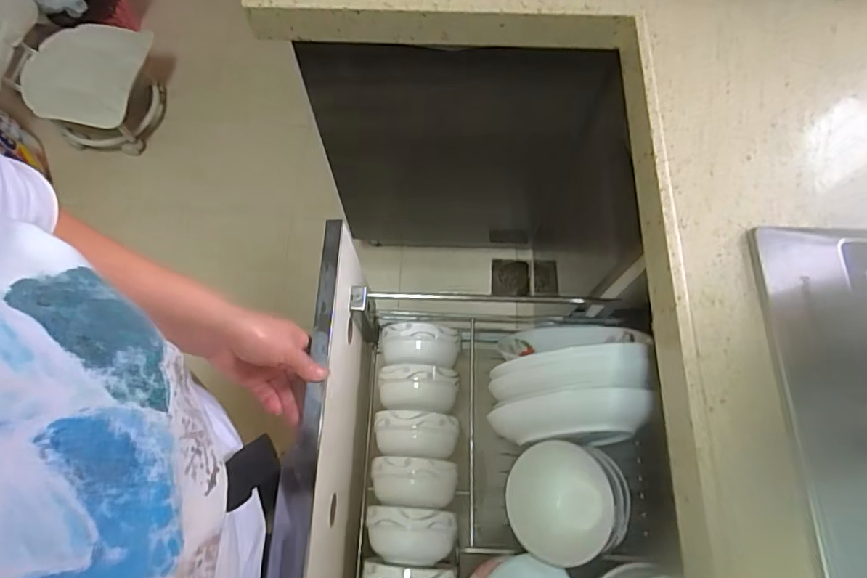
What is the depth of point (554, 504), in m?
0.545
